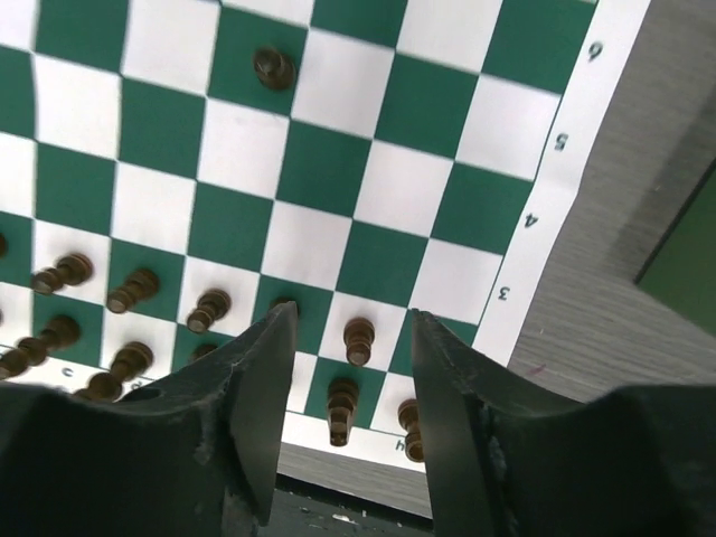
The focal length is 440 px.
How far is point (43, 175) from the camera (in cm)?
20.0
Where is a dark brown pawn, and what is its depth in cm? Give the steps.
Location: (73, 269)
Opposite edges: (31, 286), (91, 262)
Size in pixels = √((91 − 31)² + (286 − 262)²) = 65 px
True size ≈ 2.8 cm
Depth = focal length × true size ÷ size in pixels = 440 × 2.8 ÷ 65 = 19.0 cm
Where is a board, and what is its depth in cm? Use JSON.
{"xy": [408, 178], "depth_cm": 19.7}
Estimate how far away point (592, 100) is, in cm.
18.5
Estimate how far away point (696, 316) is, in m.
0.169
